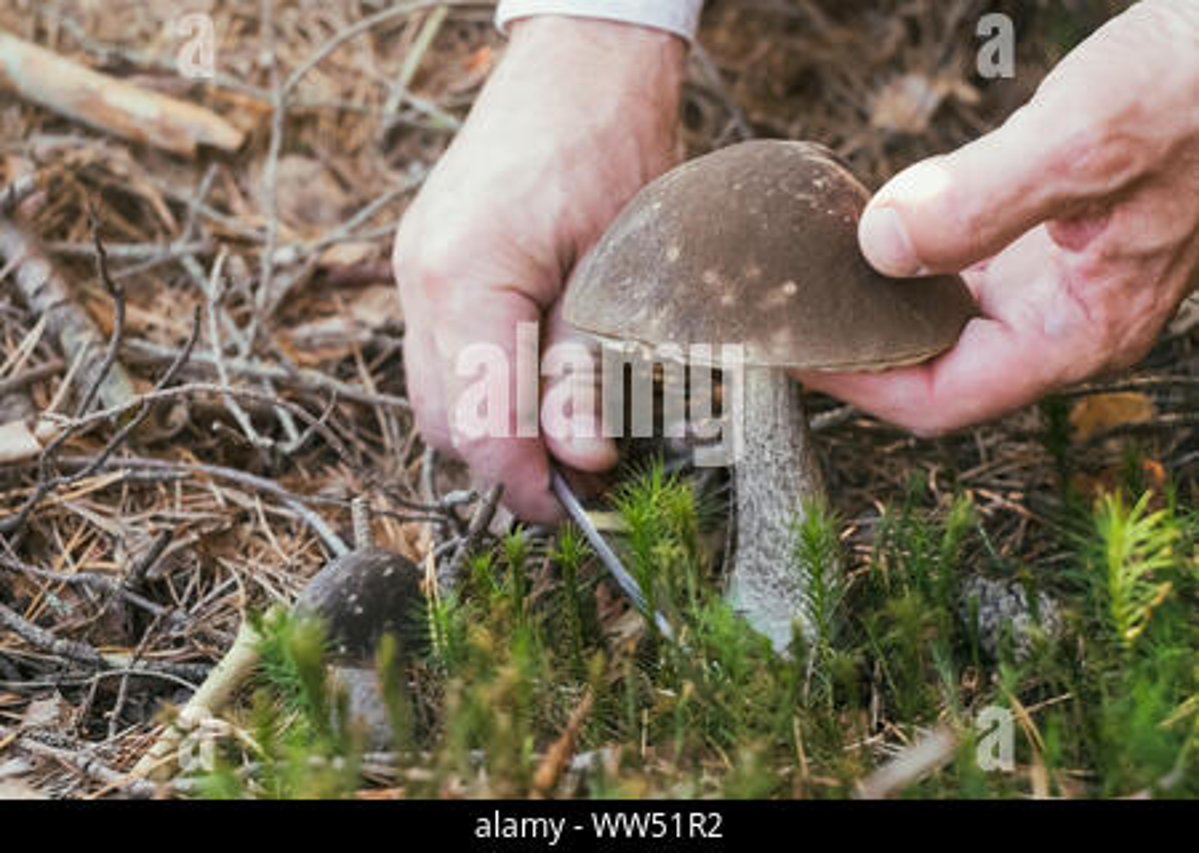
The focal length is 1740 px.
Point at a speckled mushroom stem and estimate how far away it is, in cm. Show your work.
Position in the image: (771, 505)
Edges: (774, 369), (774, 646)
Apparent span = 646 - 369 = 277 px
Physical span ≈ 8.5 cm
Distance = focal length * physical span / apparent span = 1740 * 8.5 / 277 = 53.4 cm
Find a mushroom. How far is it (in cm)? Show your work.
Position in the image: (774, 307)
Edges: (731, 147), (805, 633)
Apparent span = sqrt((805 - 731)^2 + (633 - 147)^2) = 492 px
Physical span ≈ 13.6 cm
Distance = focal length * physical span / apparent span = 1740 * 13.6 / 492 = 48.1 cm
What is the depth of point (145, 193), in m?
0.730
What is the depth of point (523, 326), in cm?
57.7
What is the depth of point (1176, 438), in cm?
62.1
